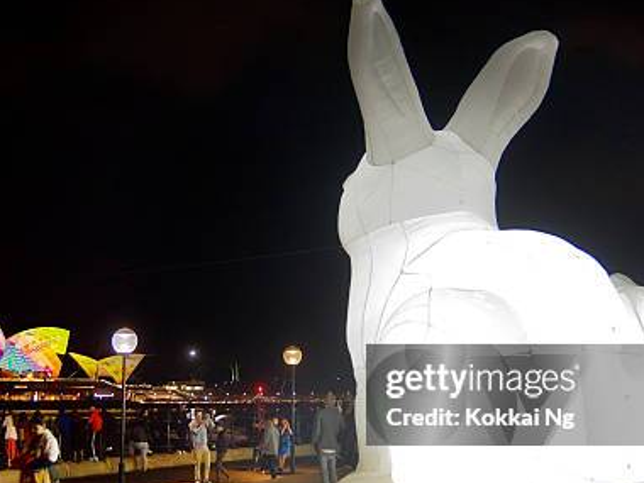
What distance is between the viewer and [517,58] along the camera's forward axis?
12372 mm

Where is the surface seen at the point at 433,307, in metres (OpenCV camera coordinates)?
(1.21, 0.72, 11.45)

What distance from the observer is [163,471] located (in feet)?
82.6

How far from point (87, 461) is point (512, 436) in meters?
14.7

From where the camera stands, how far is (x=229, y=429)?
101 ft

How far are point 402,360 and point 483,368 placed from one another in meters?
0.89

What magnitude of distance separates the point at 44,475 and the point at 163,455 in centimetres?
1634

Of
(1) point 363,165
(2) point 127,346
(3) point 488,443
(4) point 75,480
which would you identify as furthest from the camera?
(4) point 75,480

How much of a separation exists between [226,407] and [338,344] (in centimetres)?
4290

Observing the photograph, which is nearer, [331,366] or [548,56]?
[548,56]

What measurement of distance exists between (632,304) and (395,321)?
45.0 feet

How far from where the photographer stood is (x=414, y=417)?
11505 millimetres

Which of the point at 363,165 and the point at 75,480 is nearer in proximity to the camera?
the point at 363,165

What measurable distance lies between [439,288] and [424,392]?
1.16 metres

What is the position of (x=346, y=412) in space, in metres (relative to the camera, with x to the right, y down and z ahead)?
(0.49, 3.40, 20.65)

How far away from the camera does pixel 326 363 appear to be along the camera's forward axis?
253 ft

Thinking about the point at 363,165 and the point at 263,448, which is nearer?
the point at 363,165

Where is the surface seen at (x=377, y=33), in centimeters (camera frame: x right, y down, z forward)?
(62, -235, 1189)

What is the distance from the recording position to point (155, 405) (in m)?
29.0

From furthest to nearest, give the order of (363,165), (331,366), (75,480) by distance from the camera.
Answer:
(331,366) → (75,480) → (363,165)

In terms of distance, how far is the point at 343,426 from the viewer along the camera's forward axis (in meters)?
18.0

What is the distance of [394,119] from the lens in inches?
485

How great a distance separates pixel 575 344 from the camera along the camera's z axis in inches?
433
